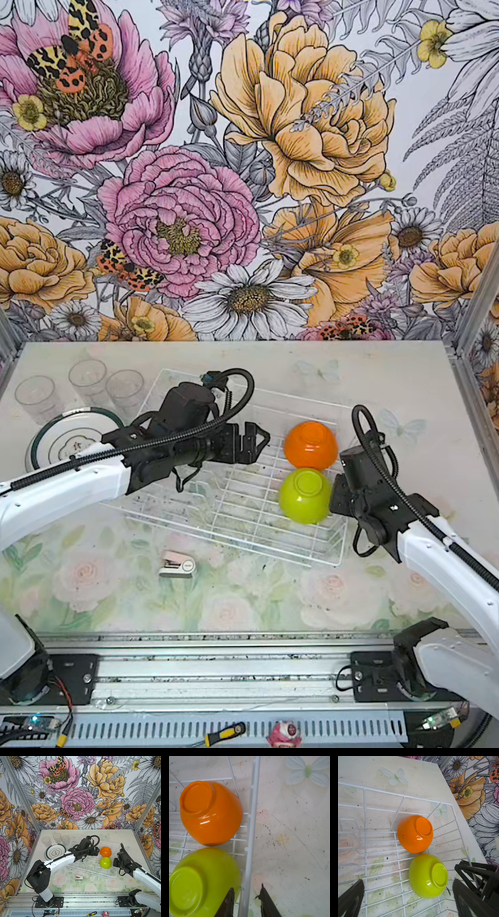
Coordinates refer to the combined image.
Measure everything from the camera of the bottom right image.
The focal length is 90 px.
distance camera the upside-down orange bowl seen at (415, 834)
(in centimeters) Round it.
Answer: The camera sees the upside-down orange bowl seen at (415, 834) at a depth of 24 cm.
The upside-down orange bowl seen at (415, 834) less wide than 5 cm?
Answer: No
